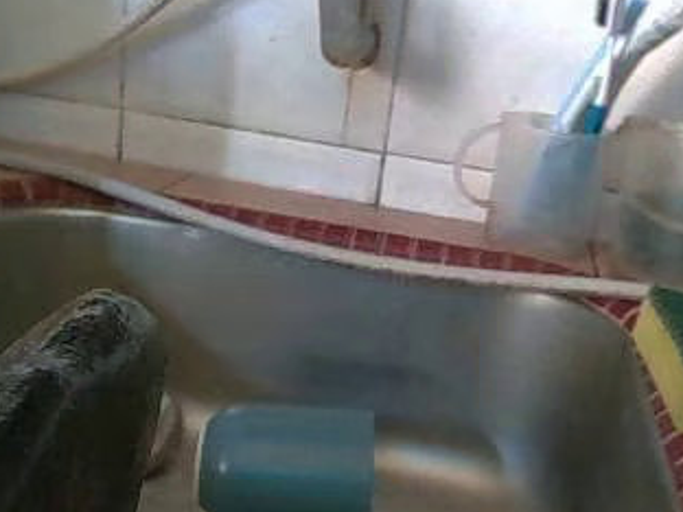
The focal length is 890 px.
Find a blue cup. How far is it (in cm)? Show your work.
Position in the image: (285, 469)
Endpoints: (197, 471), (372, 479)
Size in pixels = sqrt((372 - 197)^2 + (479 - 471)^2) = 175 px
Real size: about 9.2 cm
Distance = focal length * real size / size in pixels = 890 * 9.2 / 175 = 46.8 cm
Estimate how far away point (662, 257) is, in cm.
47.6
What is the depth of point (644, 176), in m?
0.477
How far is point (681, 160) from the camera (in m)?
0.463
